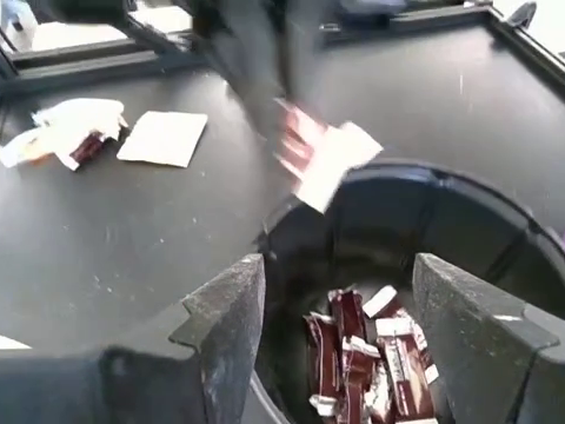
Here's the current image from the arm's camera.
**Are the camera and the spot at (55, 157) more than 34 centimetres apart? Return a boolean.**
True

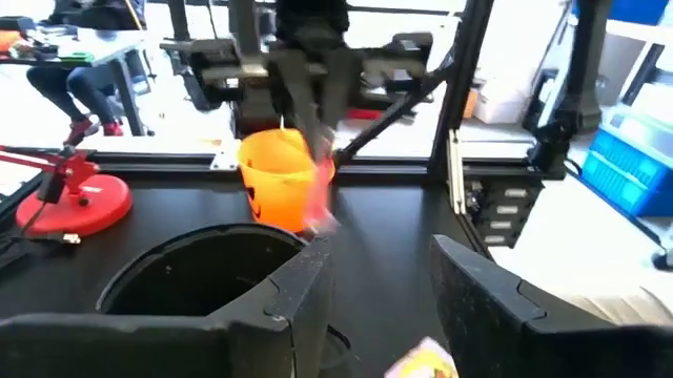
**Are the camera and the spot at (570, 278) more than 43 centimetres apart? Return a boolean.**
True

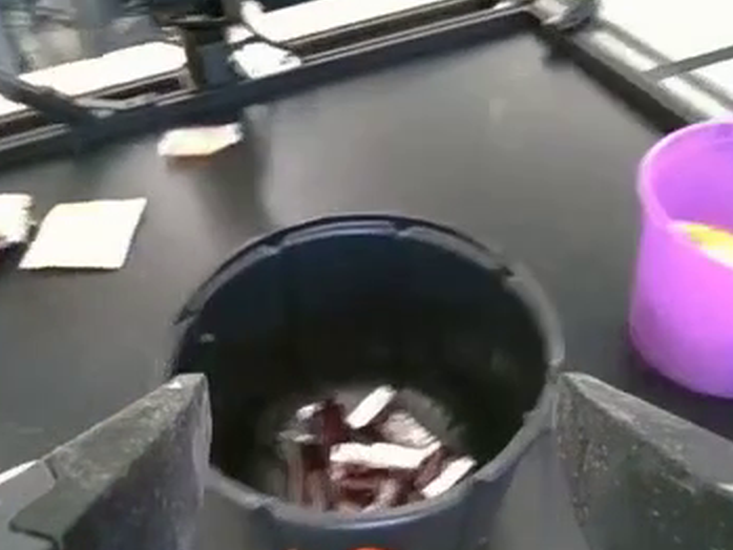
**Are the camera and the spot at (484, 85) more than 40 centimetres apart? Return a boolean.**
True

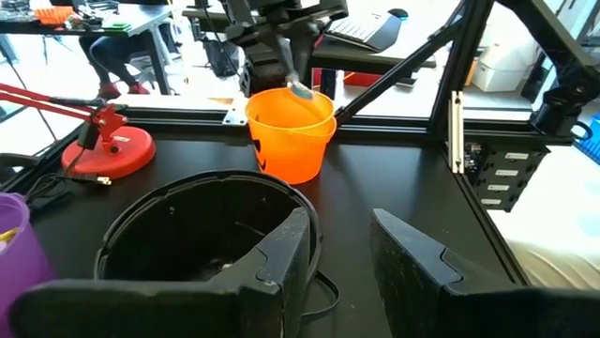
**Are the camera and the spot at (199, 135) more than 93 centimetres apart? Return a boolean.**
False

